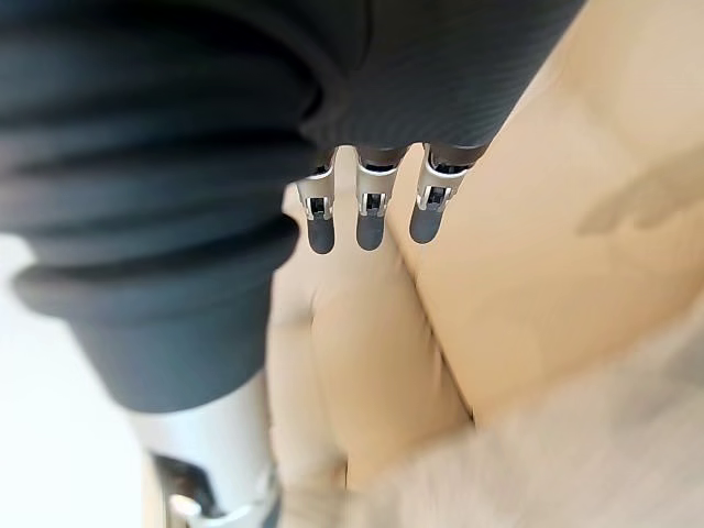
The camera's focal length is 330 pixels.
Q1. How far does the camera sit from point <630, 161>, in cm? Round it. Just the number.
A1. 16

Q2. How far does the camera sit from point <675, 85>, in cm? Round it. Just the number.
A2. 14

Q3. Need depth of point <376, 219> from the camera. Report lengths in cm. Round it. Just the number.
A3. 17

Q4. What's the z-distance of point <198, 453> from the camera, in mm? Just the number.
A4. 68

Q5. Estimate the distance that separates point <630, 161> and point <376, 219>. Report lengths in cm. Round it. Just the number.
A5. 13

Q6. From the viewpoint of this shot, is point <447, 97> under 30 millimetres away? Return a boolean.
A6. False

